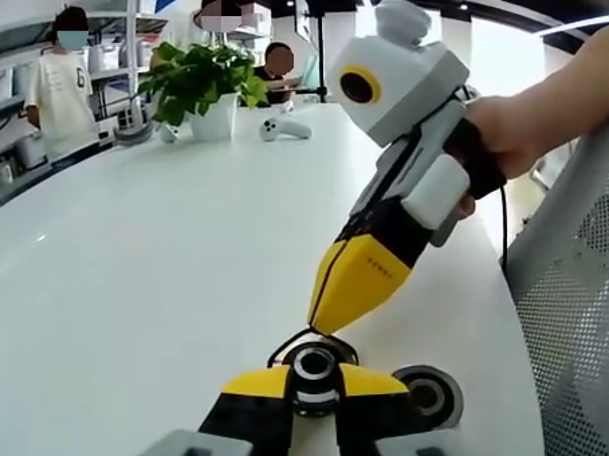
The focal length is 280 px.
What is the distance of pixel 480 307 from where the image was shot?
17.1cm

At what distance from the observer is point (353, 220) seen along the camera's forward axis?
0.525 ft

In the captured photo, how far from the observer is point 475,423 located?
0.098 meters

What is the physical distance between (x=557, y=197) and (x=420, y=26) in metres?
0.184

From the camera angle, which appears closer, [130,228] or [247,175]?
[130,228]

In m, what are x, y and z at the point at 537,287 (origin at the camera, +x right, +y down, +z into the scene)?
(0.190, 0.048, 0.171)

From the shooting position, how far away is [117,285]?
0.207m

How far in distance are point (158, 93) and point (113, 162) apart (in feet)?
0.774

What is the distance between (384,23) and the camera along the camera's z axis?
0.429ft

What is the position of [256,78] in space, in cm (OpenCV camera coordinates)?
(-13.6, -41.2, 69.8)

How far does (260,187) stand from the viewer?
39.1 cm

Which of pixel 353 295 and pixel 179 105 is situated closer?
pixel 353 295

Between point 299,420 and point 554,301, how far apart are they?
0.198 metres

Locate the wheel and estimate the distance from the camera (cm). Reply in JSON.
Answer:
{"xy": [315, 373], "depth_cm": 12.3}

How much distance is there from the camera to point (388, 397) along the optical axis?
8.0cm

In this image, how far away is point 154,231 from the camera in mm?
290

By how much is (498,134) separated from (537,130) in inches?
1.43

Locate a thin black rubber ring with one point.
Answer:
(286, 344)

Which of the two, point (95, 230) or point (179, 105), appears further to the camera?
point (179, 105)
